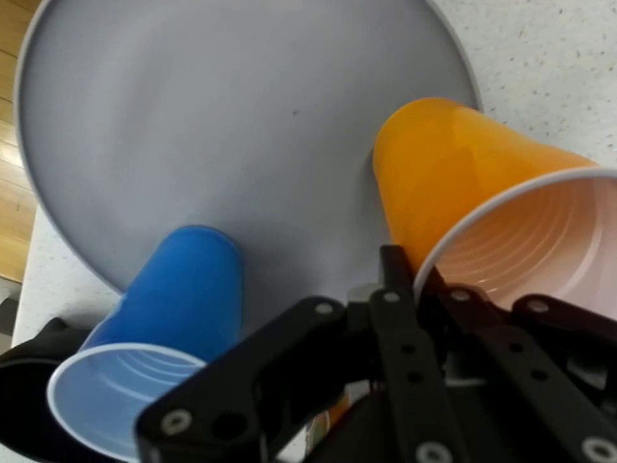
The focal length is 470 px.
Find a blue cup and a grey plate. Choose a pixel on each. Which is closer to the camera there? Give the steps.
Blue cup: pixel (171, 326), depth ≈ 21.0 cm
Grey plate: pixel (205, 107), depth ≈ 26.7 cm
Comparison: 21.0 < 26.7
Closer: blue cup
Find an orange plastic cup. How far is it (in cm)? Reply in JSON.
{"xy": [527, 220], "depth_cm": 19.7}
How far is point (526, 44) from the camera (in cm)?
24.6
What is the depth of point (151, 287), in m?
0.24
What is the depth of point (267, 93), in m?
0.26
